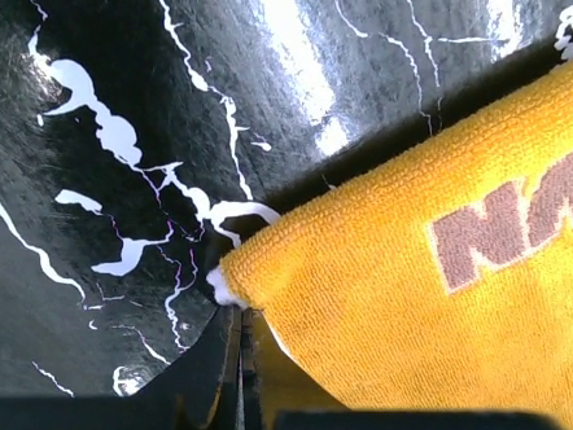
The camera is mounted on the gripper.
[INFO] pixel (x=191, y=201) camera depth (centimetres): 13.1
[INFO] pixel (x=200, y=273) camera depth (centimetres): 14.3
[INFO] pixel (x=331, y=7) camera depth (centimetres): 11.6
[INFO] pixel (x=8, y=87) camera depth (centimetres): 10.6
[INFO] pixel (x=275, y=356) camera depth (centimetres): 9.8
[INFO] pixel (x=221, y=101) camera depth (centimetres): 12.0
